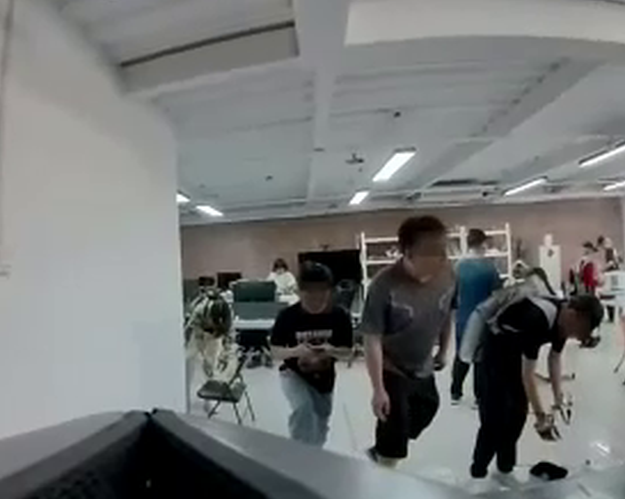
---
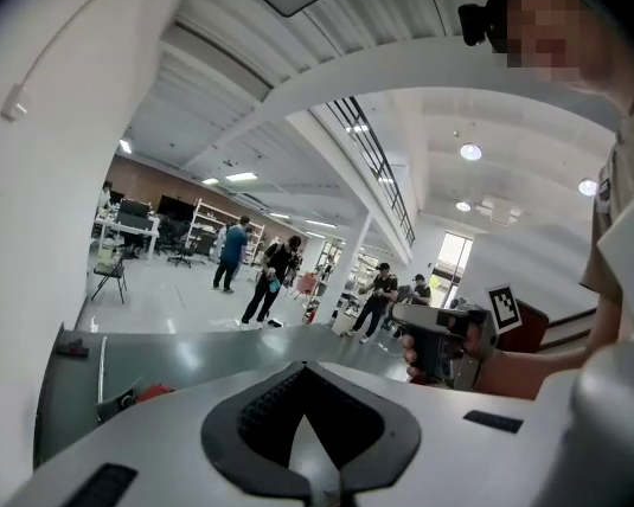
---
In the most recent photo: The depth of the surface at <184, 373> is 1.0 m.
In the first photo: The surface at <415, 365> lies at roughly 1.8 m from the camera.
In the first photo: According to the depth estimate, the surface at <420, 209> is 6.4 m from the camera.
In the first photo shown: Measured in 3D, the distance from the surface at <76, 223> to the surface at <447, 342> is 2.0 m.
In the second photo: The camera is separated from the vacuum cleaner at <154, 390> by 0.5 m.
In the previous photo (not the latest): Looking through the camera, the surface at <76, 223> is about 1.3 m away.
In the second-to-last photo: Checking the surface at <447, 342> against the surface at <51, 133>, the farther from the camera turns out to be the surface at <447, 342>.
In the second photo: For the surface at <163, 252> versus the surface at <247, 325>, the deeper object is the surface at <163, 252>.
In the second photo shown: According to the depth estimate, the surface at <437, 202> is 7.2 m from the camera.
